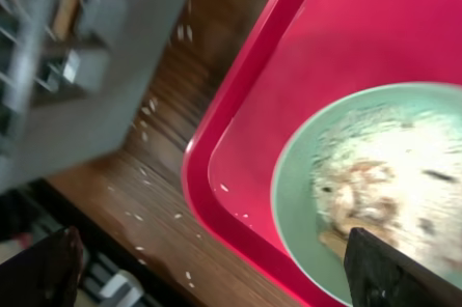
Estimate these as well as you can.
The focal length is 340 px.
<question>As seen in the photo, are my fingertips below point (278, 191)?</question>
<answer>Yes</answer>
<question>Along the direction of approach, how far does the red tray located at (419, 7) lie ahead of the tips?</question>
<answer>0.110 m</answer>
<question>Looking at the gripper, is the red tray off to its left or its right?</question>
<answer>Right</answer>
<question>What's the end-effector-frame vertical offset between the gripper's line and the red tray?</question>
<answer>Up 0.052 m</answer>
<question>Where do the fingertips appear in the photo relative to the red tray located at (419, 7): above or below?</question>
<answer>Below</answer>
